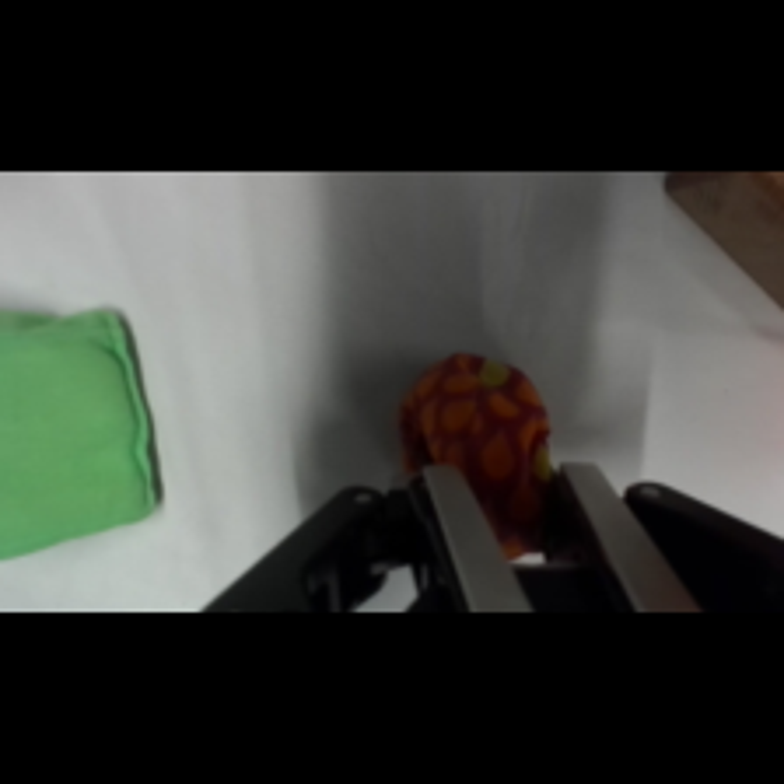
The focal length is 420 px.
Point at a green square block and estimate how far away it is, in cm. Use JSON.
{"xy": [68, 432], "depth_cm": 14.9}
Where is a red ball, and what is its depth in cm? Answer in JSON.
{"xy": [477, 428], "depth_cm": 12.2}
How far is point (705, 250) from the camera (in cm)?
15.7
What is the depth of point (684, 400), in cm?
17.0
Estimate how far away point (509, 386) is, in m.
0.131
